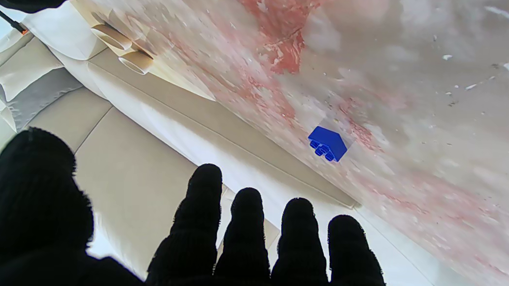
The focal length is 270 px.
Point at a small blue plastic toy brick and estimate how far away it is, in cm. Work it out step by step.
Pixel: (325, 140)
Edge pixels: (309, 135), (345, 152)
Apparent size = √((345 − 309)² + (152 − 135)²) = 40 px
Physical size ≈ 4.3 cm
Depth = focal length × physical size / apparent size = 270 × 4.3 / 40 = 29.0 cm
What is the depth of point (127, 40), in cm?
72.4
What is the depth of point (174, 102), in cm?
59.0
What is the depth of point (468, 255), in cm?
29.2
